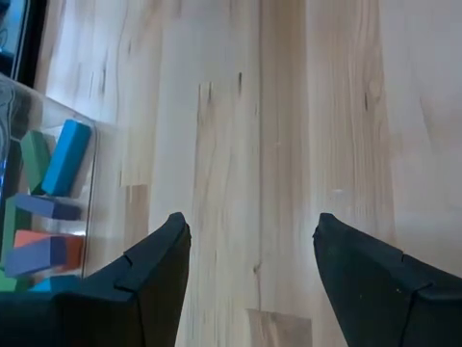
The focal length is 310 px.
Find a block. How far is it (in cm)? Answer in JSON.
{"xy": [75, 135], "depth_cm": 30.5}
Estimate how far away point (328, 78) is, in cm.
19.3
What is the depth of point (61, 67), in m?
0.376
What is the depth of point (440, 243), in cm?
14.9
